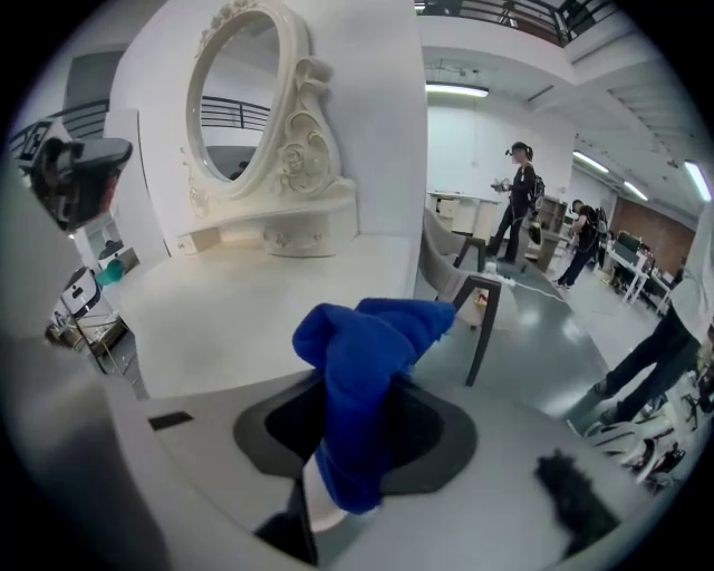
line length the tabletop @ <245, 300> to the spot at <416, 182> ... 38 centimeters
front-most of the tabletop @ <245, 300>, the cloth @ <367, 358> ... the cloth
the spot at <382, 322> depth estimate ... 9 centimeters
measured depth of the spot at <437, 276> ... 57 centimeters
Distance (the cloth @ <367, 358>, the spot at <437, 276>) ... 57 centimeters
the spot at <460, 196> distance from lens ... 220 centimeters
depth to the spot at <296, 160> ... 30 centimeters
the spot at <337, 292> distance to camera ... 21 centimeters
